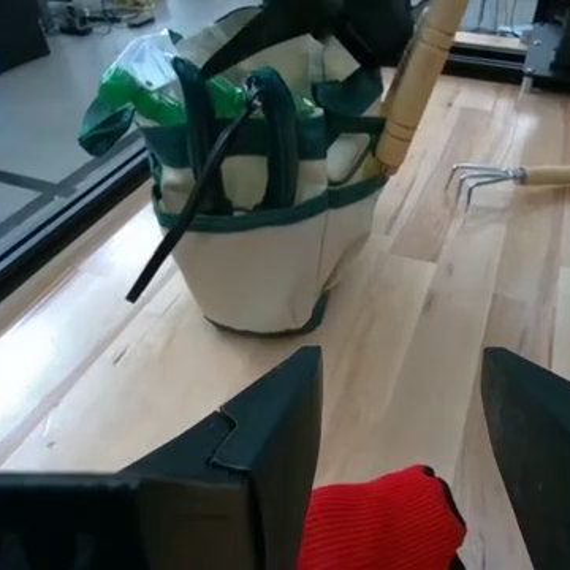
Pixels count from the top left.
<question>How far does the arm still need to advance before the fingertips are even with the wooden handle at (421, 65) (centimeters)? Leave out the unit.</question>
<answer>17.3</answer>
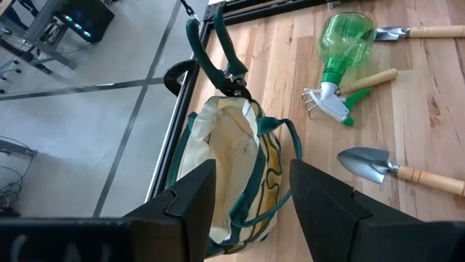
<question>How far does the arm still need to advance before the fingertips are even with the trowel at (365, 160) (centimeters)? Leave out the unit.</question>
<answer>21.8</answer>
